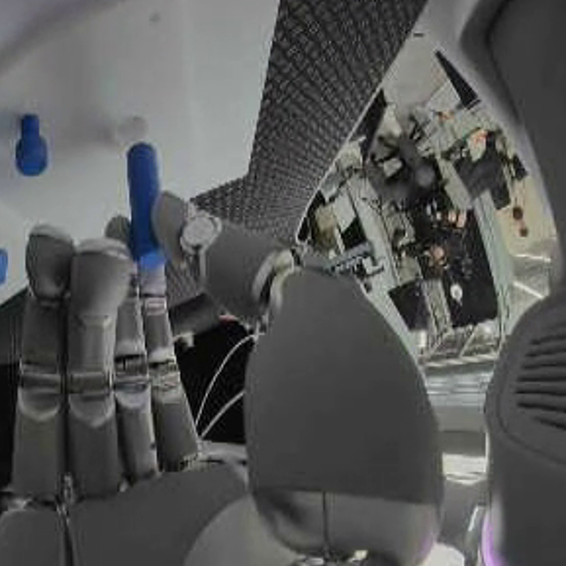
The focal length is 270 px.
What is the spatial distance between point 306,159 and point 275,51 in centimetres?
14.4

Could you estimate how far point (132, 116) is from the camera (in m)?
0.106

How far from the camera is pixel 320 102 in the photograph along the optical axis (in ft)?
0.643

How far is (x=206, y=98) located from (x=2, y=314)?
0.278m

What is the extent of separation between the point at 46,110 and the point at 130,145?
0.178ft

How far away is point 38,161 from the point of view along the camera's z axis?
6.6 cm

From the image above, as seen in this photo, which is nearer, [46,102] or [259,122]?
[46,102]

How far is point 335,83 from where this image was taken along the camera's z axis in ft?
0.598

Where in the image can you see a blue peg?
[143,198]

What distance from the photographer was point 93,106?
0.281 ft

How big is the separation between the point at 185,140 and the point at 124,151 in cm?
4.0

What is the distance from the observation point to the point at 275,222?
0.409 meters

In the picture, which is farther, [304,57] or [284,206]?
[284,206]

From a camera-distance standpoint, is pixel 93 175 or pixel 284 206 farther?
pixel 284 206

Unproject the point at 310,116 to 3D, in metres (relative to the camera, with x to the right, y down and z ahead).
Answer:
(0.027, -0.110, 0.207)

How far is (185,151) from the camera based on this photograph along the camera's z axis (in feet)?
0.518

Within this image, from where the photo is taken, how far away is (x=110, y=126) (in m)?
0.102

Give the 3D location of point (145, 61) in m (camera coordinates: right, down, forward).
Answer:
(-0.052, -0.078, 0.087)
